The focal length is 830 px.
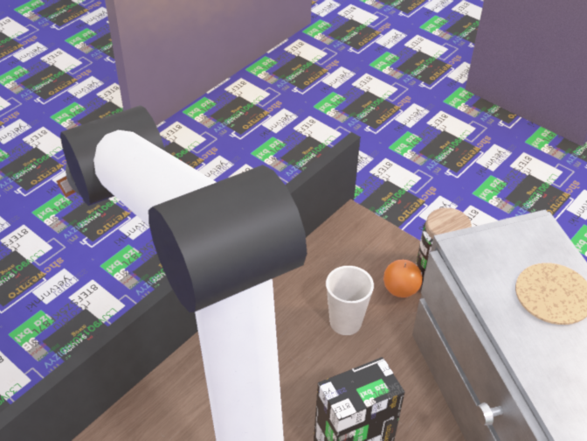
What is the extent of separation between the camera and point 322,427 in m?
1.108

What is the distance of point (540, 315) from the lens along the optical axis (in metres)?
1.066

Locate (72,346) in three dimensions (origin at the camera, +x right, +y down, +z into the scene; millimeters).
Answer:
(-567, 322, 2112)

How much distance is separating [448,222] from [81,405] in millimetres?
617

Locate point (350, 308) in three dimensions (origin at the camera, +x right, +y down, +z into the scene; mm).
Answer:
(86, 132, 1247)

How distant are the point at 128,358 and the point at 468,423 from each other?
48.7 cm

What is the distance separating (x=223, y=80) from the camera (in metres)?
2.867

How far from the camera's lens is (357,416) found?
41.19 inches

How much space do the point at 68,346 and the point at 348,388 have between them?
4.066 ft

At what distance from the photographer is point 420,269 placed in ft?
4.475

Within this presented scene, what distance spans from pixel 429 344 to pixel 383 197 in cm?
129.2

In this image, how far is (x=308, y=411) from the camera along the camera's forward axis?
1218 mm

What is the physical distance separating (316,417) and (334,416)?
0.269ft

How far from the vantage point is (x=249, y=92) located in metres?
2.838

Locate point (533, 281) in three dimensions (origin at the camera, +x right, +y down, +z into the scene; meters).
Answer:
(0.315, 0.080, 1.104)

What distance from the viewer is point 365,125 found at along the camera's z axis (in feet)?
8.949

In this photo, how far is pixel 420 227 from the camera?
242.2 cm

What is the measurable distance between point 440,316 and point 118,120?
524mm
